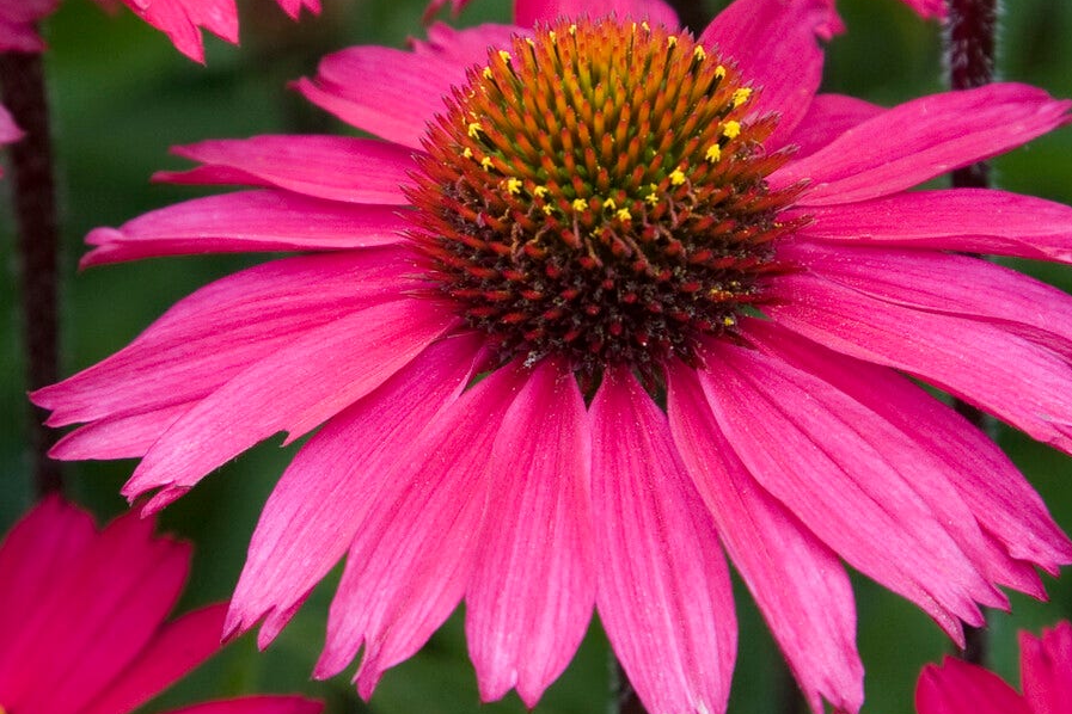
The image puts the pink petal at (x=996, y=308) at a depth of 195 millimeters.
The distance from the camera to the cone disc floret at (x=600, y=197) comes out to 200 millimeters.
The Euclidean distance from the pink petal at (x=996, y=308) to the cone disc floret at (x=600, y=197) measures 35 millimeters.
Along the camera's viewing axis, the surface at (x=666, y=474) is 189 millimeters out.
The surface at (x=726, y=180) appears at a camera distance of 205 millimeters.
